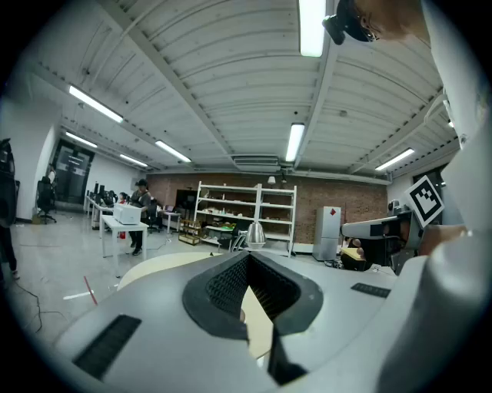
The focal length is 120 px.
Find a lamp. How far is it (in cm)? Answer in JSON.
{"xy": [254, 233], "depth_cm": 31.6}
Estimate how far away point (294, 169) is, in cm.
343.2
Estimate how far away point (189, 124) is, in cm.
211.5
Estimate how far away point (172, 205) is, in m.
4.40
